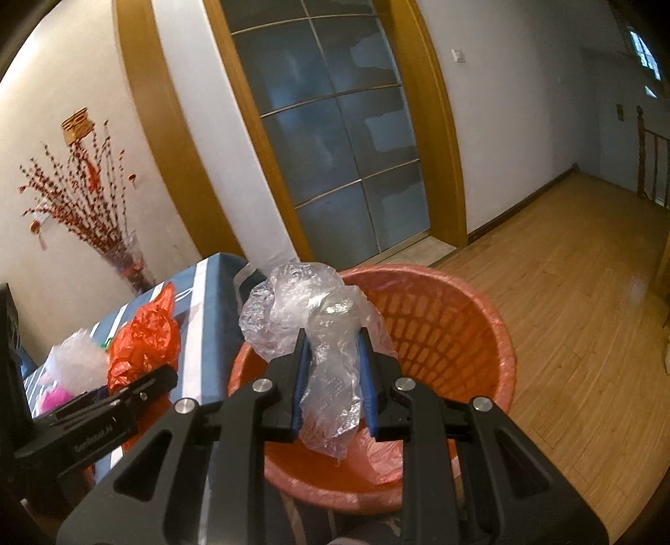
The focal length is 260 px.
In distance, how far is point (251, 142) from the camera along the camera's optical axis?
2.730ft

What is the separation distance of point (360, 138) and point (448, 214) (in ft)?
2.345

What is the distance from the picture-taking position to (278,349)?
0.117 meters

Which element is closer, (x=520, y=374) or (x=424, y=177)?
(x=520, y=374)

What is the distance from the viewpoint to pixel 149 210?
76.7 centimetres

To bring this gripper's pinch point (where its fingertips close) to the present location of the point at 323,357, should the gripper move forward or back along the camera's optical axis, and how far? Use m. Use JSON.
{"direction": "back", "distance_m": 0.020}

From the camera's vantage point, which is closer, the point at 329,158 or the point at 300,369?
the point at 300,369

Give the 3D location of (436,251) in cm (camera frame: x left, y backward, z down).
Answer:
(-68.2, -159.1, -14.5)

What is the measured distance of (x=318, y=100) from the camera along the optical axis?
3.628ft

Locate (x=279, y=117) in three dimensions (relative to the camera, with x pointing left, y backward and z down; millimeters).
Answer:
(264, -1078, -768)

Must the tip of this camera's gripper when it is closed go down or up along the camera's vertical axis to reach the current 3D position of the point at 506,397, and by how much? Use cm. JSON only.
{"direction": "down", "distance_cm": 5.6}

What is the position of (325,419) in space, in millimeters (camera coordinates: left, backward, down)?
(3, -101, 65)

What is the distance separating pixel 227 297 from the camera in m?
0.425

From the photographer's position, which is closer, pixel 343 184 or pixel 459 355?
pixel 459 355

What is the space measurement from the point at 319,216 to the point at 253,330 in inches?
51.81

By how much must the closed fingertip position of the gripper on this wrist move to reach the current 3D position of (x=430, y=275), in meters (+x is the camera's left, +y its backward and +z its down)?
(-0.112, -0.155, -0.034)

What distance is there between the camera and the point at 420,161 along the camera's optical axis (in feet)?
4.807

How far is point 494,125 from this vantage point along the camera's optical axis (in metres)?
1.253

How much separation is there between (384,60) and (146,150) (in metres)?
1.338

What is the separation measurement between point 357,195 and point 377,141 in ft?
1.156

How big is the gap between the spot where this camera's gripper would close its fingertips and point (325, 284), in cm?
3.1

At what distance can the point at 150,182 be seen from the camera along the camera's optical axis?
2.379 feet

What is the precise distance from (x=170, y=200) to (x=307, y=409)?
97.0 centimetres

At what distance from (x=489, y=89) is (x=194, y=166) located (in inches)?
69.41

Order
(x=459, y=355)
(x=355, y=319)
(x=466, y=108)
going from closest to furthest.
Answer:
1. (x=355, y=319)
2. (x=459, y=355)
3. (x=466, y=108)

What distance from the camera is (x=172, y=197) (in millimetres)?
784

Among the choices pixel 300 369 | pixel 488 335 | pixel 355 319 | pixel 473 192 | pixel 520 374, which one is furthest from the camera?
pixel 473 192
